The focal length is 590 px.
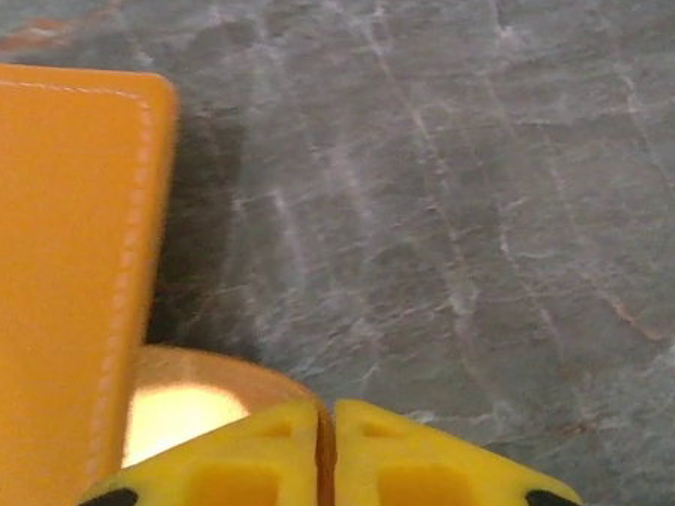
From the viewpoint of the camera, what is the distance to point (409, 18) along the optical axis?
0.099m

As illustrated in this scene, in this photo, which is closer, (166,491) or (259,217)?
(166,491)

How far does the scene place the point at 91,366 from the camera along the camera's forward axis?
9.5 centimetres

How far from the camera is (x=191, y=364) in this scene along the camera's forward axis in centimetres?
10.4

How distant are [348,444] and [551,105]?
0.207 ft

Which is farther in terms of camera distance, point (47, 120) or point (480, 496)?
point (47, 120)

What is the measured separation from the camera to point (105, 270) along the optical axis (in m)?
0.093

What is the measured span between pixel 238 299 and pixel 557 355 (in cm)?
5.5

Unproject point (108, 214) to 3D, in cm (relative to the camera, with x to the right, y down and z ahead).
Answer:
(-3.7, -0.6, 9.2)

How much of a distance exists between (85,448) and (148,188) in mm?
43

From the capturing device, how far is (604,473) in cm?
9.8

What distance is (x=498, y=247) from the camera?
0.099 m

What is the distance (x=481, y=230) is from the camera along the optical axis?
9.9 cm

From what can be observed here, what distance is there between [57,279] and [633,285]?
0.094 m

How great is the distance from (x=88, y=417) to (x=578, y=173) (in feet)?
0.292

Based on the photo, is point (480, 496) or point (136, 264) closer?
point (480, 496)

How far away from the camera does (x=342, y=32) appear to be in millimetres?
100

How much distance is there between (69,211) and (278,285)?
1.45 inches

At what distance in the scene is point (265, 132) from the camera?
10.3 centimetres

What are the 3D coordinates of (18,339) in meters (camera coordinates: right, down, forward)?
(-0.053, 0.014, 0.096)

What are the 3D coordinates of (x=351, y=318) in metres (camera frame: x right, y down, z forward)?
(0.002, 0.011, 0.103)
